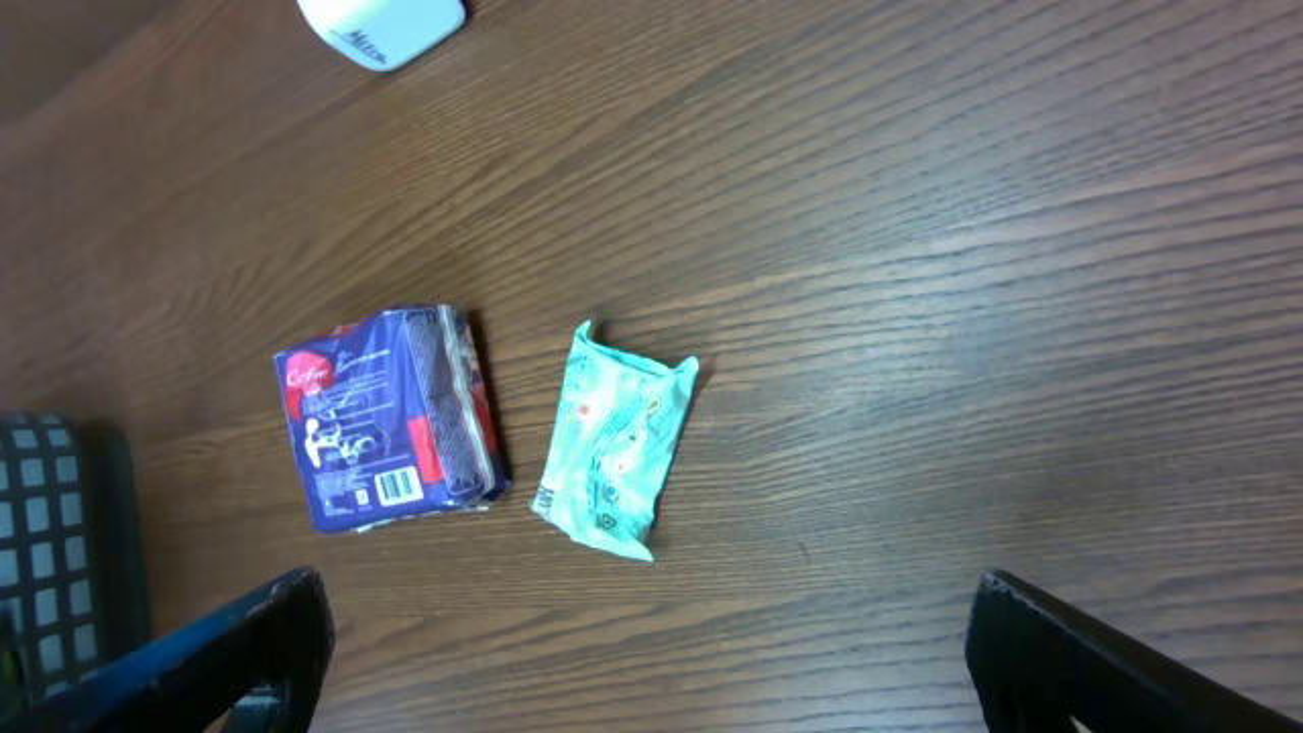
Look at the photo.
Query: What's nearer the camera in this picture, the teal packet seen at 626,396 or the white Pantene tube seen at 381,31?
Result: the teal packet
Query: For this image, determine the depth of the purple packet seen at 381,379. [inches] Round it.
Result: 15 in
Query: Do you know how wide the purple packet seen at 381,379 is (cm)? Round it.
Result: 13 cm
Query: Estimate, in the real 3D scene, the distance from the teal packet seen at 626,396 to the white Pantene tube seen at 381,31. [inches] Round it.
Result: 11 in
